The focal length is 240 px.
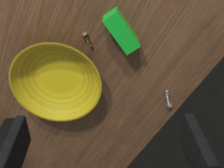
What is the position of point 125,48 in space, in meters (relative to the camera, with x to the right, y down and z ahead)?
(0.020, -0.054, 0.359)

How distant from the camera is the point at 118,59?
40.2 centimetres

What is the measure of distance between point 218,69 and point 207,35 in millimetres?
867

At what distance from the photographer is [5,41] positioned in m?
0.385

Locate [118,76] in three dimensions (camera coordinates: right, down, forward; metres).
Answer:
(0.012, -0.013, 0.420)

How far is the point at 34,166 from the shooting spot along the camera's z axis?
55.2 cm

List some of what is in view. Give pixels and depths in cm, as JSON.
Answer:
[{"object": "bowl", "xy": [55, 81], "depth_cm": 42.2}, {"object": "bolt", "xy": [86, 38], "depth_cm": 37.5}, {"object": "block", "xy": [121, 31], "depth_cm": 34.4}]

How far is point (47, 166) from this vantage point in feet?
1.809

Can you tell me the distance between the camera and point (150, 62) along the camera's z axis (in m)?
0.405

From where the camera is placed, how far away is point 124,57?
1.314 feet

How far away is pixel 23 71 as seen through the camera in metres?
0.398

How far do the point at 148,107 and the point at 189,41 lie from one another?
14.4 cm

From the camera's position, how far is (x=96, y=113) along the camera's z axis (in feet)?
1.525

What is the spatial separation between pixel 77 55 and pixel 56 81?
0.073 metres
